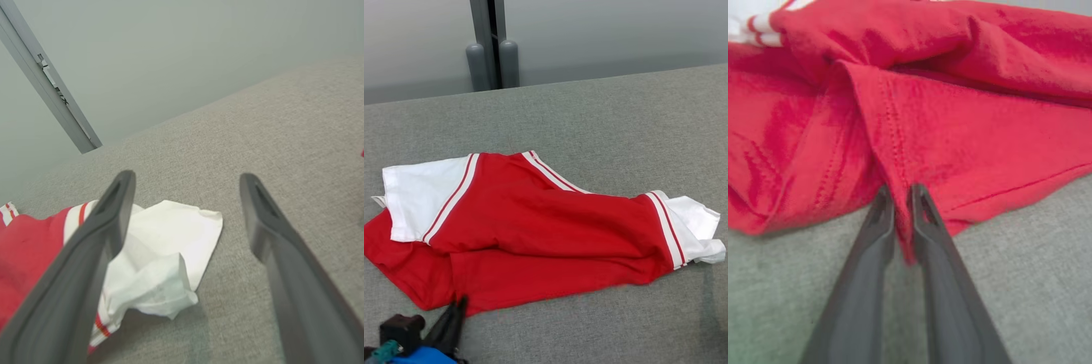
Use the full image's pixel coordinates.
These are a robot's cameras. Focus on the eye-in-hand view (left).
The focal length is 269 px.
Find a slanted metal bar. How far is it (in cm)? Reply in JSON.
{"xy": [28, 63], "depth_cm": 60.0}
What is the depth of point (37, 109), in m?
0.66
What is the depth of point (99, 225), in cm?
8.0
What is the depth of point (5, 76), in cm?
60.5
